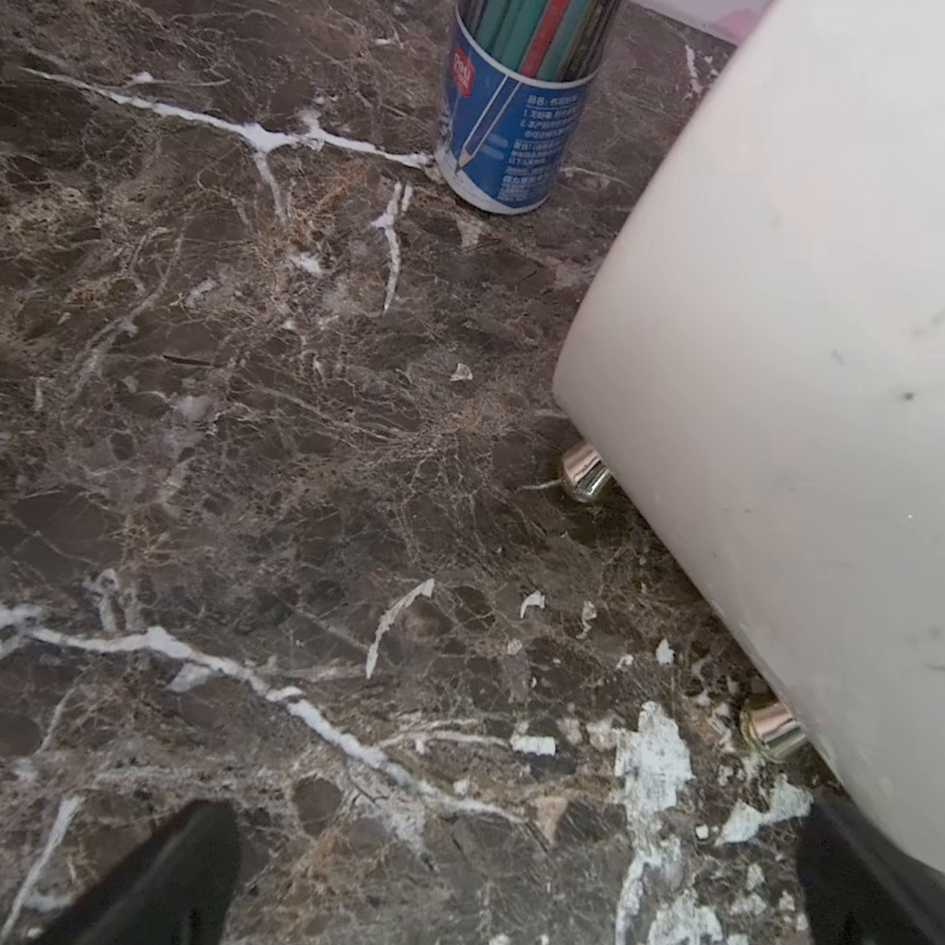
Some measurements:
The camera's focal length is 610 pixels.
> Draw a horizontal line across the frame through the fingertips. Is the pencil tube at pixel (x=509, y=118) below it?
No.
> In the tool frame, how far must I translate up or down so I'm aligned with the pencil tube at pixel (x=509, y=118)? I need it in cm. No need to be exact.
Move the gripper 10 cm up.
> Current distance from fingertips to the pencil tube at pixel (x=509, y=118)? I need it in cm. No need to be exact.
26 cm in a straight line.
